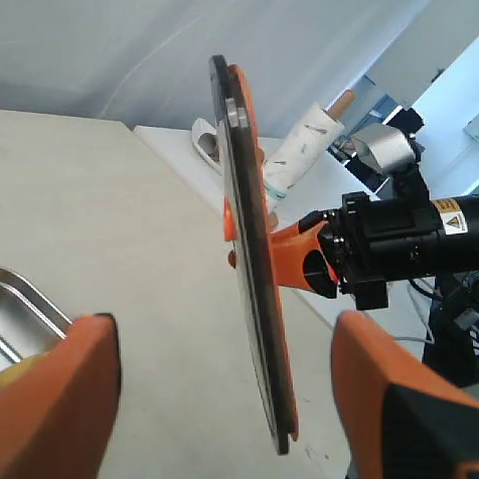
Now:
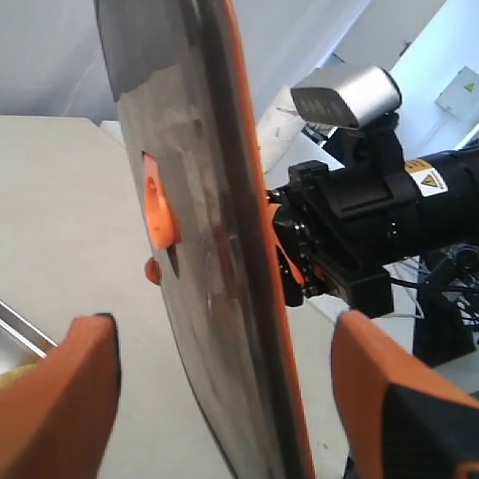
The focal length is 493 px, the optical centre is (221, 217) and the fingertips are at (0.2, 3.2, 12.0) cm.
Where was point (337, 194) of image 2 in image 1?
[371, 219]
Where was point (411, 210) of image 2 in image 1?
[433, 242]
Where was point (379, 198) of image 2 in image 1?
[403, 226]
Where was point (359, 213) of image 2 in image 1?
[385, 236]
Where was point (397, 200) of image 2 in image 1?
[418, 229]
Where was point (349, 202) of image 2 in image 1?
[379, 226]
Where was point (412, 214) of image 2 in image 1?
[433, 245]
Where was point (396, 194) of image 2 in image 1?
[418, 224]
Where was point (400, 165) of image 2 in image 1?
[425, 202]
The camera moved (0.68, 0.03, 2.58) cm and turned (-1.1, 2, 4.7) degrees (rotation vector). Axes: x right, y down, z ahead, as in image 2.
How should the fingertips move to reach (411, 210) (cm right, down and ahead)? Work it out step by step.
In image 1: (433, 242)
Lens distortion: small
With the camera's turn undone = (433, 242) rotated by (1.1, -2, -4.7) degrees = (414, 216)
Parallax in y = 216 - 210 = 6 px, too small to triangulate
Estimated depth ≈ 31.6 cm
Right of the camera = (x - centre x) * depth / focal length = (411 - 221) * 31.6 / 493 = 12.2 cm
Down from the camera = (y - centre y) * depth / focal length = (210 - 217) * 31.6 / 493 = -0.4 cm
From the fingertips = (right, down, depth) - fingertips = (12.2, -0.4, 31.6) - (0.2, 3.2, 12.0) = (12.0, -3.6, 19.6) cm
Is that point where the fingertips would close? no
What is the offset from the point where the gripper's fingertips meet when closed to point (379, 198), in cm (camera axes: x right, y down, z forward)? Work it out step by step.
In image 1: (403, 226)
Lens distortion: small
With the camera's turn undone = (403, 226) rotated by (1.1, -2, -4.7) degrees = (383, 202)
Parallax in x = 383 - 379 = 4 px, too small to triangulate
Estimated depth ≈ 31.7 cm
Right of the camera = (x - centre x) * depth / focal length = (379 - 221) * 31.7 / 493 = 10.2 cm
Down from the camera = (y - centre y) * depth / focal length = (198 - 217) * 31.7 / 493 = -1.2 cm
From the fingertips = (right, down, depth) - fingertips = (10.2, -1.2, 31.7) - (0.2, 3.2, 12.0) = (10.0, -4.4, 19.7) cm
Is that point where the fingertips would close? no
